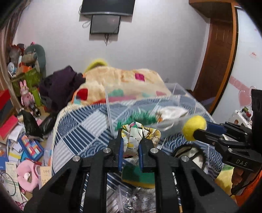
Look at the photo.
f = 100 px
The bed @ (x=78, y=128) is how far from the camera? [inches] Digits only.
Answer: 9.9
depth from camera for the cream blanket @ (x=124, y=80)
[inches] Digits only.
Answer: 28.2
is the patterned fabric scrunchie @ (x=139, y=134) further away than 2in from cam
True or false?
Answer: true
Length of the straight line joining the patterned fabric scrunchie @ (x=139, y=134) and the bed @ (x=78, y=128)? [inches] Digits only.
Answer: 8.5
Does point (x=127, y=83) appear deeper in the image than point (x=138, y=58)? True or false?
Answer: false
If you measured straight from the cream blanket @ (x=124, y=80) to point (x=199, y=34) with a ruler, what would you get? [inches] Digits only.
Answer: 84.0
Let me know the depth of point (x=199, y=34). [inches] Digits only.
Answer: 54.1
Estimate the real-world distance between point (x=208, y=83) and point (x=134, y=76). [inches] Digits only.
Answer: 74.9
